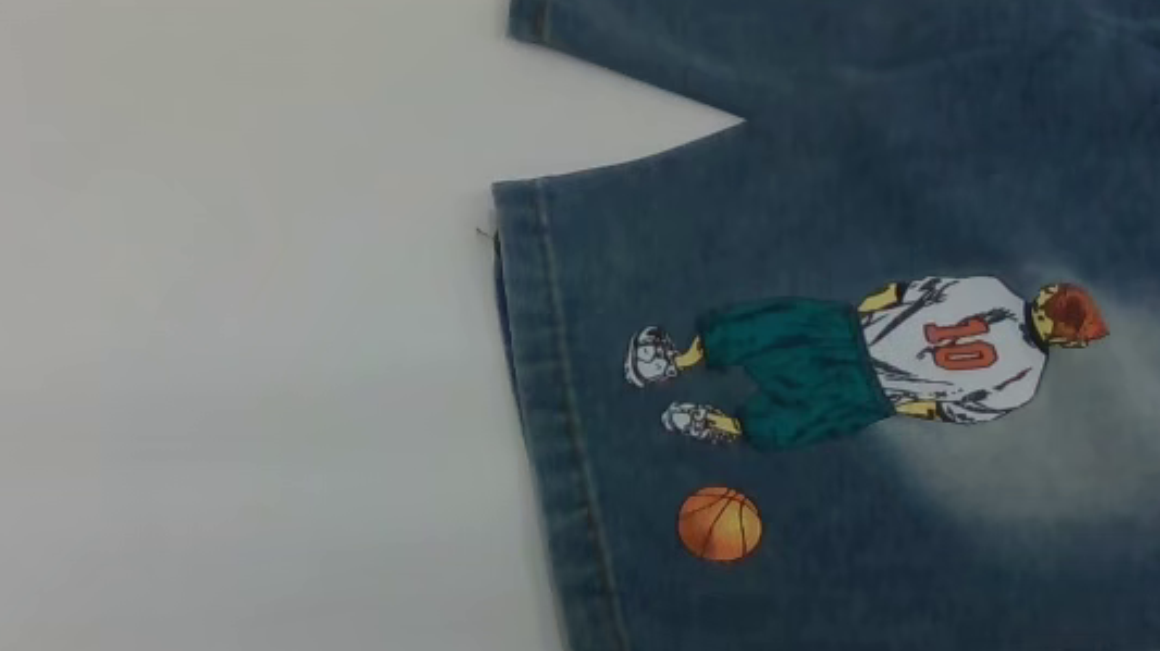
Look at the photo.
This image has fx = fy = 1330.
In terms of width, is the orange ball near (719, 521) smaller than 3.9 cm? Yes
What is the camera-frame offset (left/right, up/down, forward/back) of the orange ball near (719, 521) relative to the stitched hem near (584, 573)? Right 4.1 cm, up 1.6 cm, forward 0.4 cm
